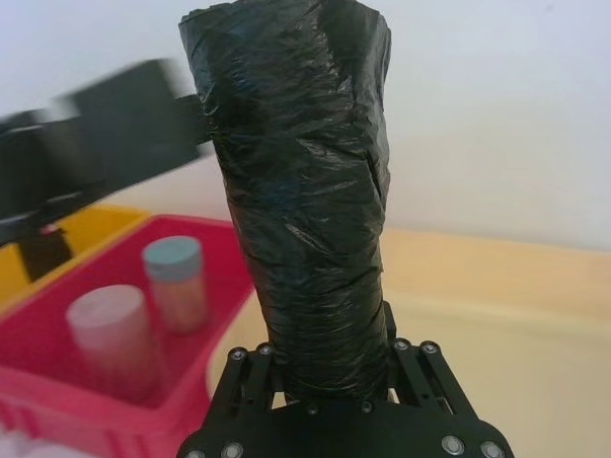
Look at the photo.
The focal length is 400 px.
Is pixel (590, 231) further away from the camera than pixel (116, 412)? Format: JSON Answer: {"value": true}
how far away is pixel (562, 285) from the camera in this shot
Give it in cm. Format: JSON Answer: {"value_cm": 38.9}
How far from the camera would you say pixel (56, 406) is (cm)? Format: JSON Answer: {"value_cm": 23.4}
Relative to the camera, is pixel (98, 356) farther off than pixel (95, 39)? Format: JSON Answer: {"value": false}
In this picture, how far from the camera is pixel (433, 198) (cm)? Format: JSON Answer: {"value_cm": 44.3}
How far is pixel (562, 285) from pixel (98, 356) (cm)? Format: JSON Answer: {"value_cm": 41.7}
